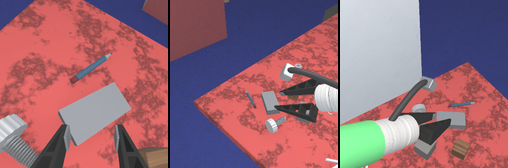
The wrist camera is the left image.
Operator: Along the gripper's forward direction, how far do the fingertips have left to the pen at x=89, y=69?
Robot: 8.9 centimetres.
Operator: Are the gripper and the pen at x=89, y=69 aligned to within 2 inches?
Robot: Yes.
